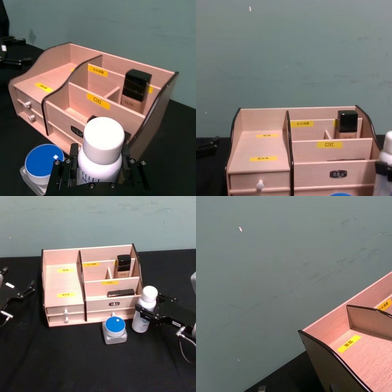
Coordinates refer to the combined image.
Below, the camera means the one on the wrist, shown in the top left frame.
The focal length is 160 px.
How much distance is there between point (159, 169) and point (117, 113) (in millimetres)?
129

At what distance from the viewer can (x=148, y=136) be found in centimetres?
28.6

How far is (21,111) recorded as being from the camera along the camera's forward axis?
37.8 cm

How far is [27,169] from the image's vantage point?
8.32 inches

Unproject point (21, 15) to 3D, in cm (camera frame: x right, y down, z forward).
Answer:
(-38.7, -42.1, 79.7)

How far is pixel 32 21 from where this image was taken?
763 millimetres

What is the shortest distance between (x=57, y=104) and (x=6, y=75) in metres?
0.355

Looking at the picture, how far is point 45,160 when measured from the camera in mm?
223

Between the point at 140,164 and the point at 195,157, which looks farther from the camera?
the point at 195,157

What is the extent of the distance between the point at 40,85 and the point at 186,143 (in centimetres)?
32.8

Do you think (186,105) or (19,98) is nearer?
(19,98)

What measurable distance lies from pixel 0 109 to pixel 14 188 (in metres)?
0.221

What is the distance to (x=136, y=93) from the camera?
0.262 metres

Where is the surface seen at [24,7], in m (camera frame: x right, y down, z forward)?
(-0.356, -0.437, 0.756)

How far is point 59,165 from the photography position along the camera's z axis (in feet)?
0.438

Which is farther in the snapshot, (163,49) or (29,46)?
(29,46)

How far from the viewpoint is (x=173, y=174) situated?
0.915 feet
